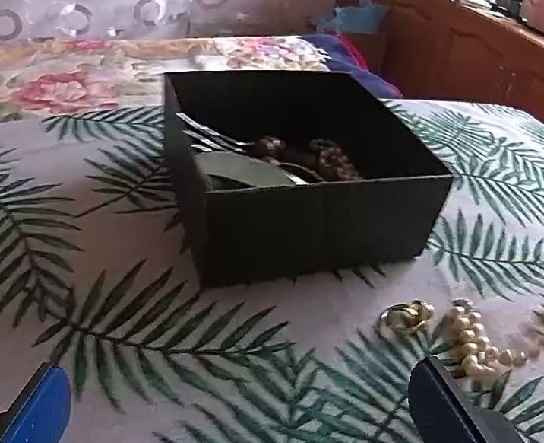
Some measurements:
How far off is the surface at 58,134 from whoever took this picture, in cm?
The camera is 30.9 cm from the surface at 58,134.
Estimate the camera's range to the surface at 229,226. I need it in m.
0.194 m.
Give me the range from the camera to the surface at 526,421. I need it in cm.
Estimated at 18.0 cm.
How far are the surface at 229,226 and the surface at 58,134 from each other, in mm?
190 mm
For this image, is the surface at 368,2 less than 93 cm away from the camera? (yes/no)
No.
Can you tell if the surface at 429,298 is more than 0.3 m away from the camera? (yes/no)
No.
